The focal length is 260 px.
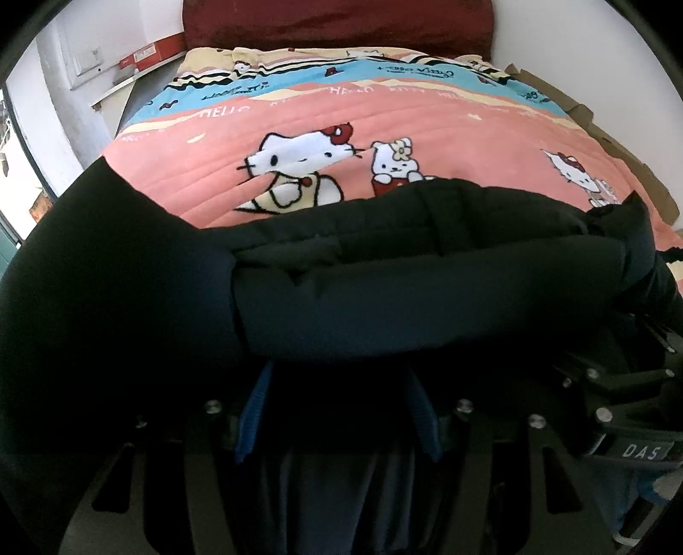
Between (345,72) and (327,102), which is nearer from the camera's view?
(327,102)

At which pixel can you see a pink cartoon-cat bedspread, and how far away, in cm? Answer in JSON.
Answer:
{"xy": [427, 124], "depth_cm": 35.8}

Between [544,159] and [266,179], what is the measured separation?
0.493 meters

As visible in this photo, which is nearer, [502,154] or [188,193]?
[188,193]

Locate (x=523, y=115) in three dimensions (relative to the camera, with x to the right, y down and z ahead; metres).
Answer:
(0.498, -0.465, 0.461)

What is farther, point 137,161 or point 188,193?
point 137,161

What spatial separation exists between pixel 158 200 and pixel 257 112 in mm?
264

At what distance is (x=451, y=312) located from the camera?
0.288 ft

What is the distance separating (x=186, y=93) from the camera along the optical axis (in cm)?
54.8

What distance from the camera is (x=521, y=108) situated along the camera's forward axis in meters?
0.493

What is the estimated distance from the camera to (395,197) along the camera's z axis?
0.408 ft

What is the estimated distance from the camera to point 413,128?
34.3 cm

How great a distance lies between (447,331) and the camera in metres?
0.089

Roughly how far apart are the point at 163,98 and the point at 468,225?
965mm

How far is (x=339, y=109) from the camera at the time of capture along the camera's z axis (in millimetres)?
378

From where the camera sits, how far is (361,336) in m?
0.092

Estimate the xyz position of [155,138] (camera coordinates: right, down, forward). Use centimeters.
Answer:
(-38.1, -31.1, 37.9)

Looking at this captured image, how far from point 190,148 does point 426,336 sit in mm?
421
